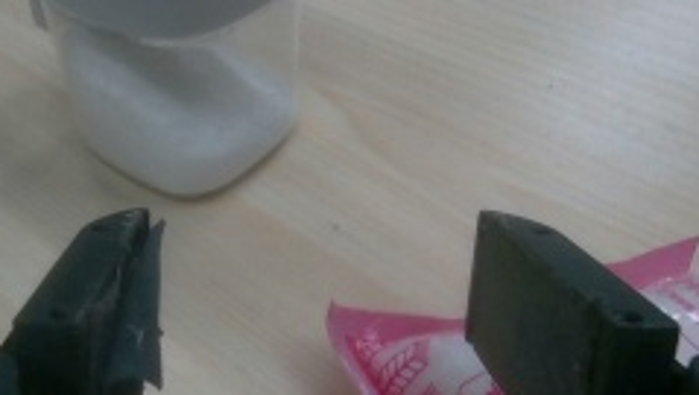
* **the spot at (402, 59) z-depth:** 29.6 cm.
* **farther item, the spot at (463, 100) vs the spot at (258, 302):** The spot at (463, 100).
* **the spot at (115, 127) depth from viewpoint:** 21.1 cm.
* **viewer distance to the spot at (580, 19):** 33.2 cm.
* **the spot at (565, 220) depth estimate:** 23.7 cm.
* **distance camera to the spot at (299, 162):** 24.5 cm.
